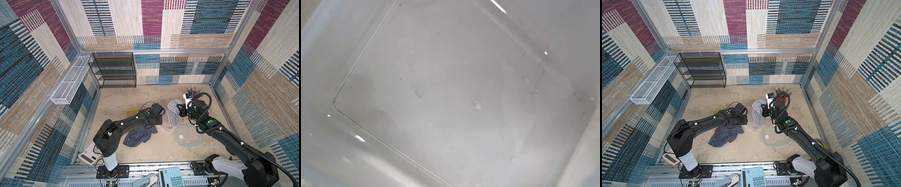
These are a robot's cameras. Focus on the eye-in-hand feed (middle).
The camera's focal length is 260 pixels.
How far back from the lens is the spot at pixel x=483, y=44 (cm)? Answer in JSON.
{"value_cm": 17.6}
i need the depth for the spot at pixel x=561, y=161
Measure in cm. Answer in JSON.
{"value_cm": 19.9}
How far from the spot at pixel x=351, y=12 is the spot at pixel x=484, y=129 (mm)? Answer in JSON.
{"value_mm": 108}
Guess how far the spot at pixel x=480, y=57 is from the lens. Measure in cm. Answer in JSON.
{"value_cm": 17.5}
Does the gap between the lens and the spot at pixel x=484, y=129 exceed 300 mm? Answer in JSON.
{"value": false}
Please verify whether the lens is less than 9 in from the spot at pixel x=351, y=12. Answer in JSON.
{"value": true}
